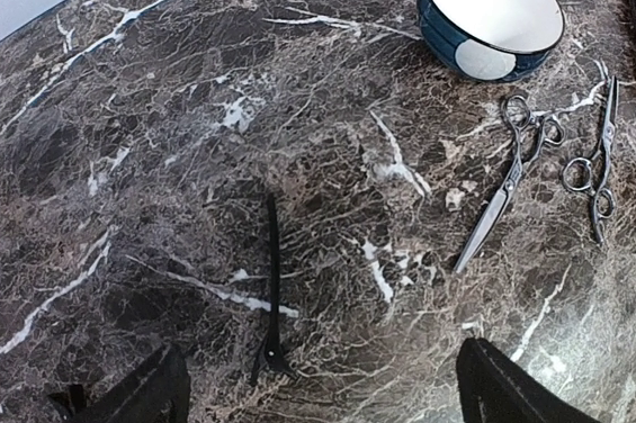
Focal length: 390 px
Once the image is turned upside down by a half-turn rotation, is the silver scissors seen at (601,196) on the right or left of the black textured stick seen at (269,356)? left
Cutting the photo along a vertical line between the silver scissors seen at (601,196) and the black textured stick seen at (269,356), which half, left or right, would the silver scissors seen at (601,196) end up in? right
